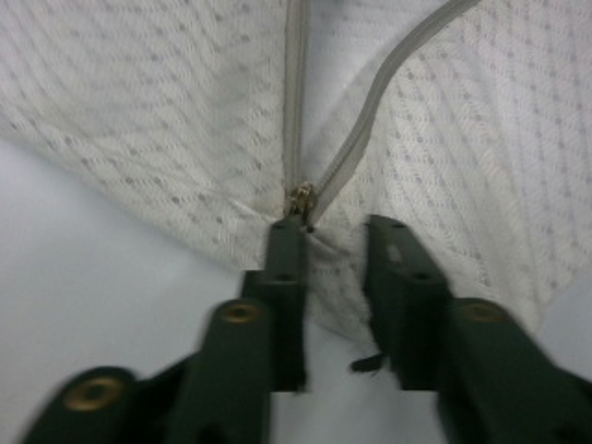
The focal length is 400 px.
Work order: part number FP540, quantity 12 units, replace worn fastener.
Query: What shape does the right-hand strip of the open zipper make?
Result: It makes a curve that bends up and away to the right.
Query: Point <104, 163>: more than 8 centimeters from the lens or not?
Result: yes
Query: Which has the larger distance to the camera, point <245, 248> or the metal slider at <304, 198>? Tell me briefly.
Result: I think the metal slider at <304, 198>.
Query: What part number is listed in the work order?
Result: FP540
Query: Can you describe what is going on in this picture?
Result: Two dark gripper fingers reach in from the bottom edge toward a piece of pale mesh fabric. The fabric has an open zipper, and its metal slider sits just above the tips of the fingers. Everything rests on a plain, light surface.
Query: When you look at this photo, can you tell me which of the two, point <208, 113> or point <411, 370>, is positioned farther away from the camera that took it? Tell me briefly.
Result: Point <208, 113> is farther.
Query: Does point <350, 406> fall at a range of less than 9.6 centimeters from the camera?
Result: no
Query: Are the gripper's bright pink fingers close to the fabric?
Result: The gripper's fingers are close to the fabric, but they are dark, not bright pink.
